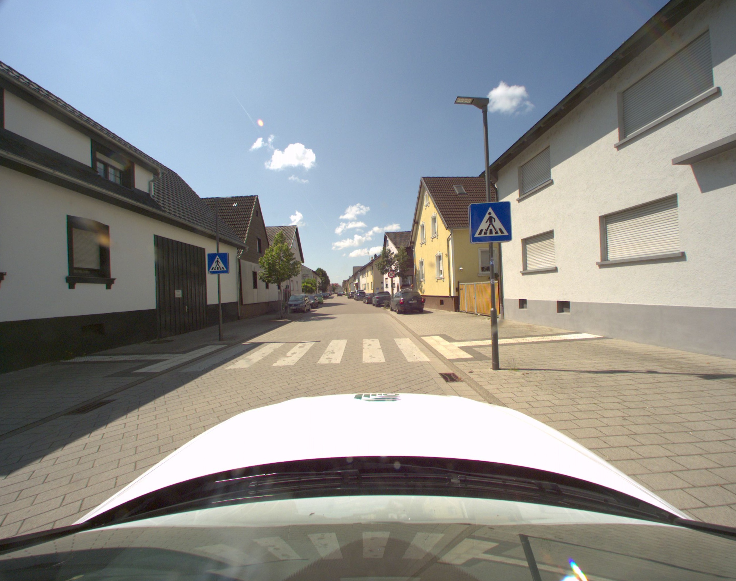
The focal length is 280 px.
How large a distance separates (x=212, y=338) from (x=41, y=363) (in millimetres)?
4044

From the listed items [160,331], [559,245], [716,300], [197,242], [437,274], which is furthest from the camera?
[437,274]

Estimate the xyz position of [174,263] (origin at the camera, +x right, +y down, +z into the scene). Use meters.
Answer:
(-8.29, -1.06, 11.47)

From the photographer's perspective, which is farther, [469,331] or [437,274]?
[437,274]

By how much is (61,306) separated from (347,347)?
7.55 meters

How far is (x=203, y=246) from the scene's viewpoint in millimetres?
13894

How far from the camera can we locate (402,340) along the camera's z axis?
28.5 feet

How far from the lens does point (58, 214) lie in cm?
721

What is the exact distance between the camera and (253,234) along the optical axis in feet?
69.0

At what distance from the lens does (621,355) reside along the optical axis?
220 inches

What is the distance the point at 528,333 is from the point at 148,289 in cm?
1331

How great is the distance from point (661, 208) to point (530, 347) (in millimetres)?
4167

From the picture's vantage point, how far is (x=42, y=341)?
22.0 ft

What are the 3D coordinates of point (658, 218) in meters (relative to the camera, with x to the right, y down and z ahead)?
(6.47, -1.58, 6.24)

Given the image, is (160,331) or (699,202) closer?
(699,202)

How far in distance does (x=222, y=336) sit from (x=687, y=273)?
46.3 feet

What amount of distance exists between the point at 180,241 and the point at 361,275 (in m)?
55.6

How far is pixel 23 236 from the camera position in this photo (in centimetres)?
644

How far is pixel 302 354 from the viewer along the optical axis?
23.0 feet

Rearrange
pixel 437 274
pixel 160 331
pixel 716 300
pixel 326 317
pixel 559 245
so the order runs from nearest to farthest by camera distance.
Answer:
pixel 716 300 → pixel 559 245 → pixel 160 331 → pixel 326 317 → pixel 437 274

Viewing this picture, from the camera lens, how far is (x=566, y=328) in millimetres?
8829

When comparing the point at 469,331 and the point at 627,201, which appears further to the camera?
the point at 469,331

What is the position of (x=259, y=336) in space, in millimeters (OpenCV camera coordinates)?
(-4483, 1869, 10893)
